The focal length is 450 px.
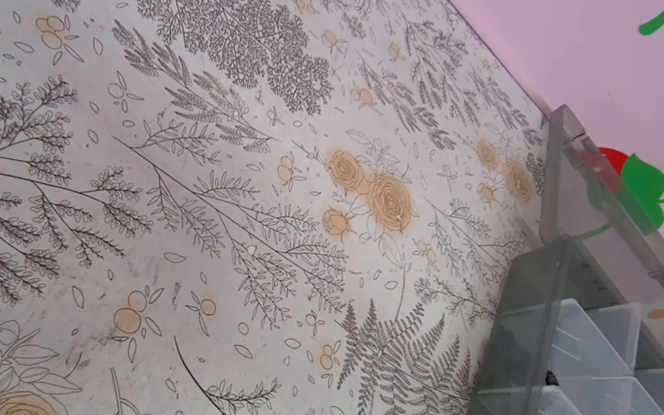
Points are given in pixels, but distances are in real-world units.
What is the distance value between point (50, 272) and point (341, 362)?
16.6cm

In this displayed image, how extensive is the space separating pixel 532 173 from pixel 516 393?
0.24m

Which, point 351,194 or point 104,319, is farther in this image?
point 351,194

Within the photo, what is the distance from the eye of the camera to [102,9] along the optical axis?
0.799 ft

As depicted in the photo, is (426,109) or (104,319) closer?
(104,319)

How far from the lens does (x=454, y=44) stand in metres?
0.47

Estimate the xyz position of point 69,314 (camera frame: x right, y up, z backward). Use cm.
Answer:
(-11.7, -4.4, -18.0)

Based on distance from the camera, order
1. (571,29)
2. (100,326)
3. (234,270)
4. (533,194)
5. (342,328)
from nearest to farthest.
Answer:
1. (100,326)
2. (234,270)
3. (342,328)
4. (533,194)
5. (571,29)

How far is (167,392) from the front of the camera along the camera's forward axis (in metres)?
0.20

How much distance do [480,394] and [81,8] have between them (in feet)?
1.08

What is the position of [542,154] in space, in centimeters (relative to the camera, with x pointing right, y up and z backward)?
(20.1, 4.4, -50.7)

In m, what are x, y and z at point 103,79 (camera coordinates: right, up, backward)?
(-0.121, 0.063, -0.230)

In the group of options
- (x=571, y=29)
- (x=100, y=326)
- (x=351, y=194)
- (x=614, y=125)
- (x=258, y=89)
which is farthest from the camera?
(x=614, y=125)

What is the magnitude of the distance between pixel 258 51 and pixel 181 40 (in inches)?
2.14

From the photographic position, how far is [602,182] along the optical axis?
0.56m

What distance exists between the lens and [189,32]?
0.907 ft

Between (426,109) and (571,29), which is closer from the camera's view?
(426,109)

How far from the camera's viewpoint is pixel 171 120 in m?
0.25

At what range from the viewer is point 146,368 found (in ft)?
0.64

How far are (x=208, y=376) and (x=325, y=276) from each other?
97 mm

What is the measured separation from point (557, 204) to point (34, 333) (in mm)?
392

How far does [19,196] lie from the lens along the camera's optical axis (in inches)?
7.25

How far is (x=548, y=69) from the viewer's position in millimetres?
540
